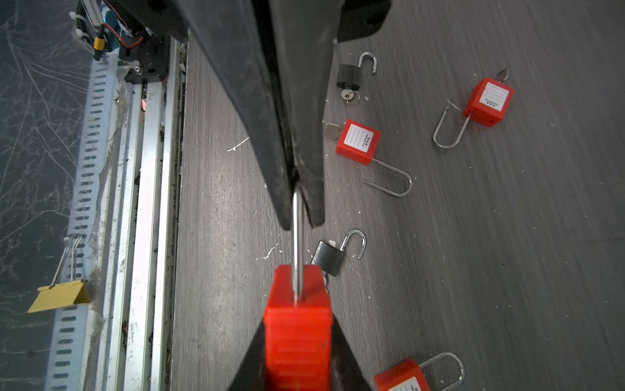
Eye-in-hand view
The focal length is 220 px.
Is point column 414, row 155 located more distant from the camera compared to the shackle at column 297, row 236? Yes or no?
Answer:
Yes.
